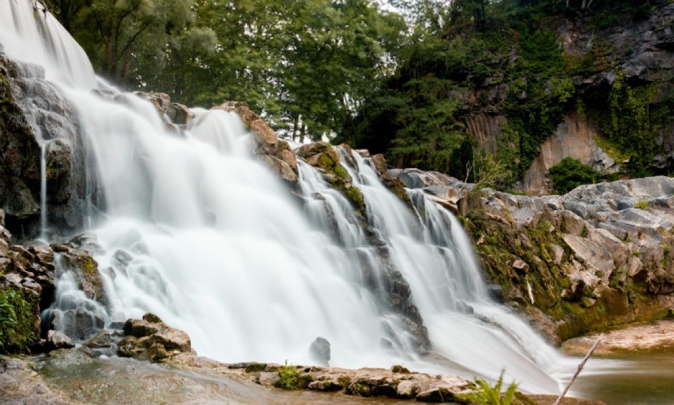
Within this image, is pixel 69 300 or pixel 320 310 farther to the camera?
pixel 320 310

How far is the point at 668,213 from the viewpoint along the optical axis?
19.8m

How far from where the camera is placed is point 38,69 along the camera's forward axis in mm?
9844

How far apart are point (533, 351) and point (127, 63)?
62.1 ft

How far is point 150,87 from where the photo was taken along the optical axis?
25172mm

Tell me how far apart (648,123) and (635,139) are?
1135mm

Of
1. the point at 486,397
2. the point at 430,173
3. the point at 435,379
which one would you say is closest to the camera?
the point at 486,397

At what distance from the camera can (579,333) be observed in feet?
43.5

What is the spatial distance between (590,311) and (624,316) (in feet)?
4.60

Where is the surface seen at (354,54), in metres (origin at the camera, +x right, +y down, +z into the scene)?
(1.03, -8.51, 28.47)

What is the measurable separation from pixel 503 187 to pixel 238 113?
71.7 ft

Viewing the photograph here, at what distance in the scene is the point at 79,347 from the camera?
5.59 metres

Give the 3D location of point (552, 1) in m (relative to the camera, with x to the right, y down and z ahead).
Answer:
(14.61, -13.65, 33.59)

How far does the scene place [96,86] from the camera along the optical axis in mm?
15336

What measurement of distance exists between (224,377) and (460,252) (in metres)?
10.1

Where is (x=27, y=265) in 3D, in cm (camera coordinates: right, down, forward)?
(-383, 78, 613)

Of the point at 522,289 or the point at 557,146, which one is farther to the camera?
the point at 557,146

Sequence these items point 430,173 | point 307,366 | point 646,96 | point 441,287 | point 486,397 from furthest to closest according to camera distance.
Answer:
point 646,96
point 430,173
point 441,287
point 307,366
point 486,397

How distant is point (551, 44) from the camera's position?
32906mm

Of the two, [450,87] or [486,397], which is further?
[450,87]

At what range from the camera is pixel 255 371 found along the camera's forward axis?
5.75 meters

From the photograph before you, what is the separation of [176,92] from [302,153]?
13.5 metres

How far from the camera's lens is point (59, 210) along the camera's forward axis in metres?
8.77
